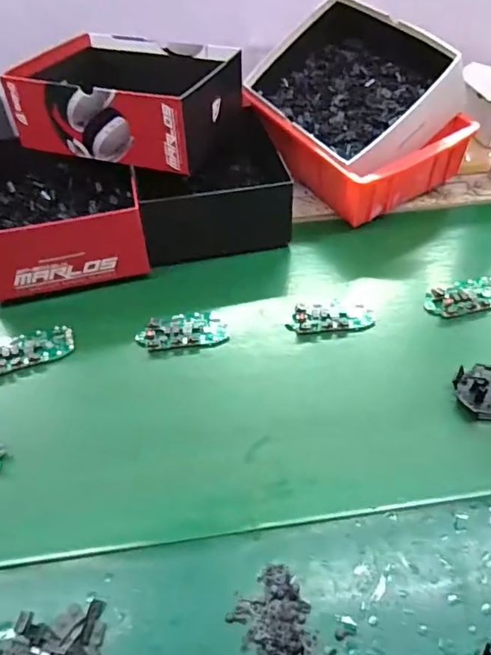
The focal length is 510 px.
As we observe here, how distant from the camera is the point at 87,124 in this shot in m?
0.601

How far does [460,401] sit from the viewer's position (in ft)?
1.589

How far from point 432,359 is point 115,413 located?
32.6 centimetres

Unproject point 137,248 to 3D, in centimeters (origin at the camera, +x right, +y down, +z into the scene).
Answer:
(-12.5, -9.2, 59.1)

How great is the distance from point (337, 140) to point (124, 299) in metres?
0.338

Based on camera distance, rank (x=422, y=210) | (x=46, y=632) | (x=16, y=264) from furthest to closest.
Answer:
(x=422, y=210) → (x=16, y=264) → (x=46, y=632)

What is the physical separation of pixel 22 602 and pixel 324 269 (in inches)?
18.00

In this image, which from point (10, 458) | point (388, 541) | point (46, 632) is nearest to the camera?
point (46, 632)

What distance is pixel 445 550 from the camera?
15.52 inches

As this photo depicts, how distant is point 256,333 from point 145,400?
13.9cm

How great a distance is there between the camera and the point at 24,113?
62.3 centimetres

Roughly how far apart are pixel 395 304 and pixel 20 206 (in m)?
0.497

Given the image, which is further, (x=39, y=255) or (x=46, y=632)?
(x=39, y=255)

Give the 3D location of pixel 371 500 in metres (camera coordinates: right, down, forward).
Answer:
(0.105, 0.144, 0.428)

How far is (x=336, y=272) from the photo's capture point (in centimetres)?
62.9

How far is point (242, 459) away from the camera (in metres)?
0.458

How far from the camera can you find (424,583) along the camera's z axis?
1.244 feet

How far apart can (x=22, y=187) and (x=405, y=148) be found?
508mm

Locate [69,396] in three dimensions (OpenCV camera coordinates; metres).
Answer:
(-0.177, 0.069, 0.516)

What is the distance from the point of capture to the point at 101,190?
707 mm

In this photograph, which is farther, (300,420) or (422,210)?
(422,210)

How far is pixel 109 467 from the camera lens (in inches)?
18.14

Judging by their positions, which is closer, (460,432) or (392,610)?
(392,610)
